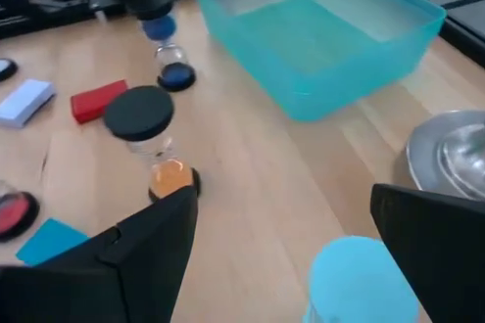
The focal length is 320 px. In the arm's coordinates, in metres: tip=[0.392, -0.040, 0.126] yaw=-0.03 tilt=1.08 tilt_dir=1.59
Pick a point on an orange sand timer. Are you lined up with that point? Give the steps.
Orange sand timer: pixel (158, 142)
Where the gripper would land if lowered vertically: (293, 310)
Error right in the image ≈ -0.085 m
Error up in the image ≈ 0.087 m
Image right, in the arm's axes = (cos(yaw), sin(yaw)) = (cos(-0.03), sin(-0.03)) = (1.000, -0.030)
Image up, in the arm's axes = (-sin(yaw), cos(yaw)) = (0.030, 1.000)
Move = error right * image right + error up * image up = -0.085 * (1.000, -0.030) + 0.087 * (0.030, 1.000) = (-0.082, 0.090) m
Goal = tip + move = (0.392, -0.040) + (-0.082, 0.090) = (0.310, 0.050) m
Length of the move = sqrt((-0.082)^2 + 0.090^2) = 0.122 m
Lined up (within 0.02 m)? 0.122 >= 0.02, so no
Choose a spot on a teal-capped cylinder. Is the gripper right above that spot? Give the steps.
Teal-capped cylinder: pixel (358, 276)
Where the gripper would land if lowered vertically: (293, 310)
Error right in the image ≈ 0.026 m
Error up in the image ≈ -0.012 m (as if seen from straight overhead; perspective puts the point's pixel above the landing spot)
Image right, in the arm's axes = (cos(yaw), sin(yaw)) = (cos(-0.03), sin(-0.03)) = (1.000, -0.030)
Image up, in the arm's axes = (-sin(yaw), cos(yaw)) = (0.030, 1.000)
Move = error right * image right + error up * image up = 0.026 * (1.000, -0.030) + (-0.012) * (0.030, 1.000) = (0.026, -0.013) m
Goal = tip + move = (0.392, -0.040) + (0.026, -0.013) = (0.418, -0.053) m
Length of the move = sqrt(0.026^2 + (-0.013)^2) = 0.029 m
Lined up (within 0.02 m)? 0.029 >= 0.02, so no
